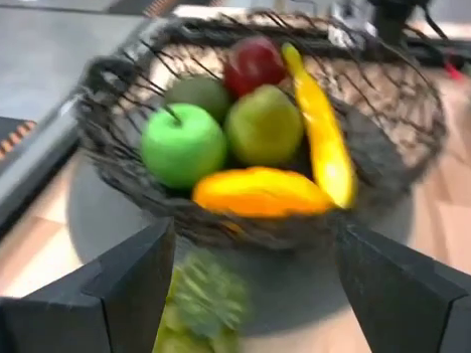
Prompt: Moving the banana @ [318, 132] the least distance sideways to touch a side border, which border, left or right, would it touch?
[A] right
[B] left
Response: [A] right

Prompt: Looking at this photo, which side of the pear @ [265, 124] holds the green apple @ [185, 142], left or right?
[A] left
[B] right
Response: [A] left

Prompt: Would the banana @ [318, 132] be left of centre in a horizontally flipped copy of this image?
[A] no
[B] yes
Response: [B] yes

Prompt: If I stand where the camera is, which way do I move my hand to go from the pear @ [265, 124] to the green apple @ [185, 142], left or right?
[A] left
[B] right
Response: [A] left

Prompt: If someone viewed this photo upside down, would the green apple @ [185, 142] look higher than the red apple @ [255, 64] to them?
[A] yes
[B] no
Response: [A] yes

